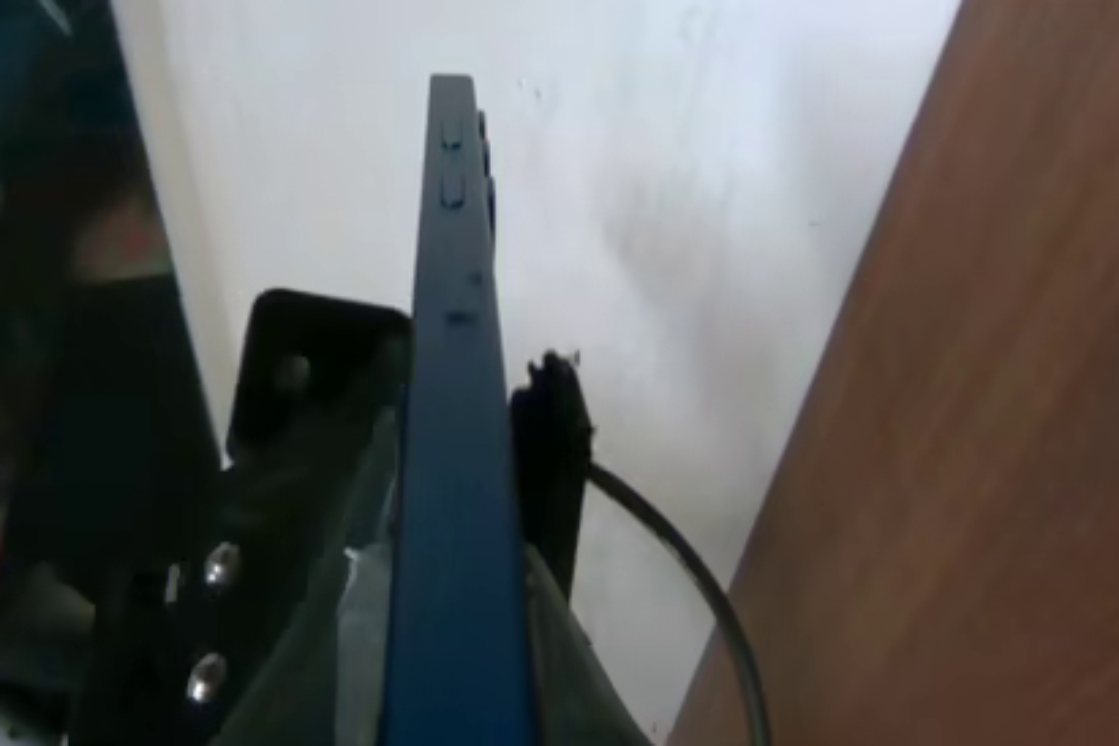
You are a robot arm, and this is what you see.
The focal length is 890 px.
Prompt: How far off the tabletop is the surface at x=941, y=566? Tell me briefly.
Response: Its height is 0 mm.

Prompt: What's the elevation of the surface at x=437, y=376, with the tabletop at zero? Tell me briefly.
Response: It's 288 mm up.

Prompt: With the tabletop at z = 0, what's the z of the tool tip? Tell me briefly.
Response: The tips are 286 mm up.

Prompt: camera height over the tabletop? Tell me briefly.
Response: The camera is at 297 mm.

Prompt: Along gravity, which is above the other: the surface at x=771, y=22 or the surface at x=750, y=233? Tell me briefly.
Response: It's the surface at x=771, y=22.

